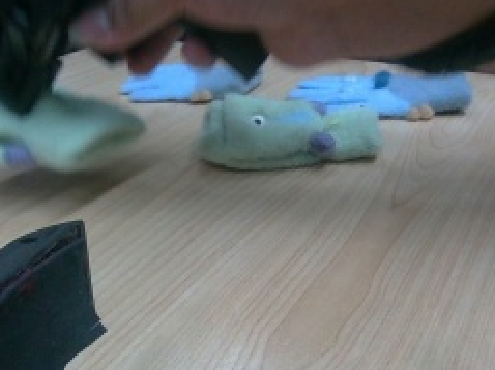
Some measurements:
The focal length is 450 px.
Question: To find the plush toy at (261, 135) in the image after spotting the fuzzy blue glove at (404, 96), should I look right or left?
(1) right
(2) left
Answer: (2)

Question: Within the frame, could more equal-width items be lined up side by side to the left of the fuzzy blue glove than to its right?
(1) yes
(2) no
Answer: (1)

Question: Suppose the plush toy slid a tiny bit right within the picture. Would its on-screen distance from the green mitten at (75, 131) grow?
(1) no
(2) yes
Answer: (2)

